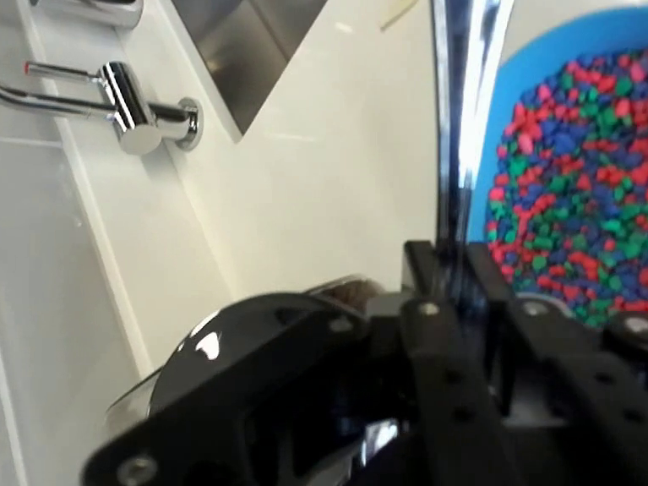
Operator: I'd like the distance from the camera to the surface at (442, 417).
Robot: It's about 8.9 centimeters away.
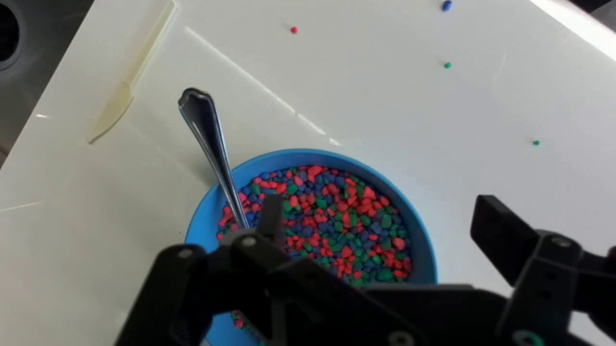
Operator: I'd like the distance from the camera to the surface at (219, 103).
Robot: It's about 30.5 centimeters away.
